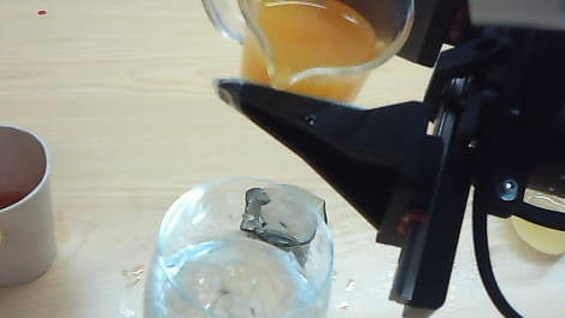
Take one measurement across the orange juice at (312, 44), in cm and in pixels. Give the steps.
True span ≈ 4.1 cm
Endpoints: (260, 31), (371, 60)
Span in the image = √((371 - 260)² + (60 - 31)²) = 115 px
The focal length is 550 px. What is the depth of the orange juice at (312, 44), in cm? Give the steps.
Depth = focal length · true span / span in the image = 550 · 4.1 / 115 = 19.6 cm
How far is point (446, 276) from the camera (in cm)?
17.6
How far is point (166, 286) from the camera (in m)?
0.209
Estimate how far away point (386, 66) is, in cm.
64.1
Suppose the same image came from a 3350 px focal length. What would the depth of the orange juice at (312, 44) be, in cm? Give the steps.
Depth = focal length · true span / span in the image = 3350 · 4.1 / 115 = 119.4 cm
